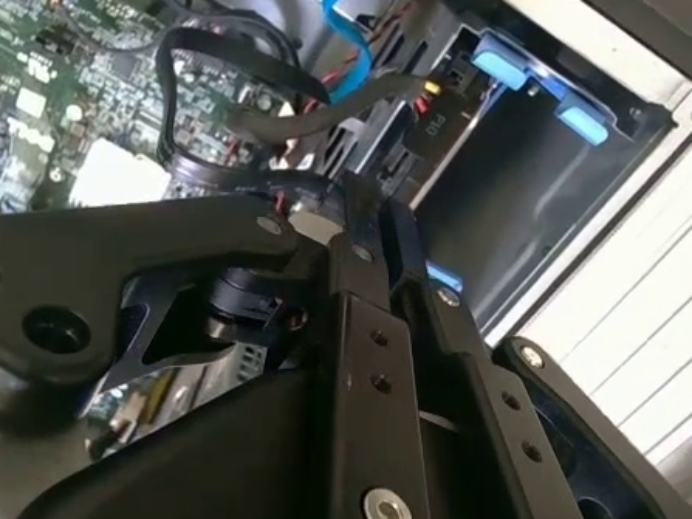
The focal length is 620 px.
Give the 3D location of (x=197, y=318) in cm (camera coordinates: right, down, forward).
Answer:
(-2.6, 1.0, 10.9)

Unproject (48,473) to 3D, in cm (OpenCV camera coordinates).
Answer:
(-3.2, 2.3, 6.7)

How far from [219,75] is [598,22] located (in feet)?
0.682

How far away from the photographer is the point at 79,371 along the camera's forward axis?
0.222 feet

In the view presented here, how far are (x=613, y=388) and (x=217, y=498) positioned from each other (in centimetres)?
43.3

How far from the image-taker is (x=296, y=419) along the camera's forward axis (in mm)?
83

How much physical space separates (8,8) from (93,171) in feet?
0.298

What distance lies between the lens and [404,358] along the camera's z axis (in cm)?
9.5

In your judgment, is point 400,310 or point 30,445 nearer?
point 30,445

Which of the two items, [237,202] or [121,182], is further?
[121,182]

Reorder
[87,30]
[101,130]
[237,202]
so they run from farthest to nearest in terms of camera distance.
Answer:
[101,130], [87,30], [237,202]

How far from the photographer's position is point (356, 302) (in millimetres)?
104

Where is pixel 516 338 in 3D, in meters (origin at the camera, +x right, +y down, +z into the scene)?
(0.034, 0.016, 0.122)

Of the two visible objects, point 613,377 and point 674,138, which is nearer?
point 674,138

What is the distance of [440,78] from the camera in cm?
18.4

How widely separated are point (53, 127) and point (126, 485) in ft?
1.042

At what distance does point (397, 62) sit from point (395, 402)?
16.8 centimetres

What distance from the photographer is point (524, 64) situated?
0.591 feet

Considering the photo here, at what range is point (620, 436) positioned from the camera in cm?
10.6

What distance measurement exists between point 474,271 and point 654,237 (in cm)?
19.0

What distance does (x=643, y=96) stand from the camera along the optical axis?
169 millimetres

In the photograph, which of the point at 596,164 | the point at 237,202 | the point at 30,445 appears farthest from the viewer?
the point at 596,164

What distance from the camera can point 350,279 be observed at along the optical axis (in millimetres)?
115
